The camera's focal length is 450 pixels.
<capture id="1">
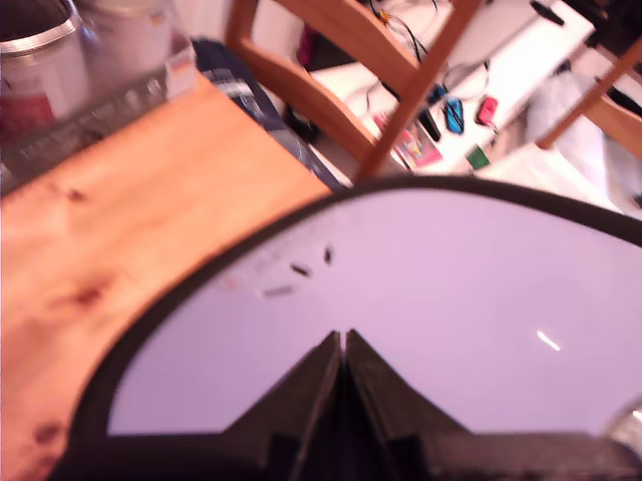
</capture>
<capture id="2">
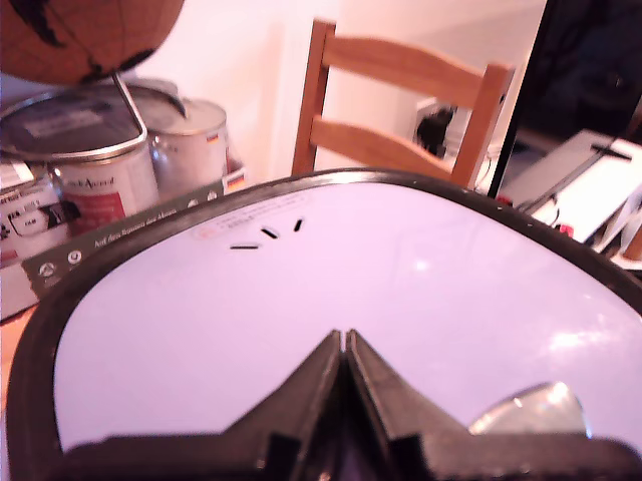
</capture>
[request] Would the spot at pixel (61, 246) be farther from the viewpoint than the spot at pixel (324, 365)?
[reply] yes
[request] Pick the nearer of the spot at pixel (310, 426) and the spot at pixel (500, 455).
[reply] the spot at pixel (500, 455)
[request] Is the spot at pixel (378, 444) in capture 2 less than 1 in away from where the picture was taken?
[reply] no
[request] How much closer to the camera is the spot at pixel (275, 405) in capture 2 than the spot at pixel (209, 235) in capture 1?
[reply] 13.5 in
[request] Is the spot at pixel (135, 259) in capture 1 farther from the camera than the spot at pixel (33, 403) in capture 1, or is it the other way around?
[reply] the spot at pixel (135, 259) in capture 1
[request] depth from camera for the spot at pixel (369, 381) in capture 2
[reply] about 3.8 in
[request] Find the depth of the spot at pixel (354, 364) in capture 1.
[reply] about 4.2 in
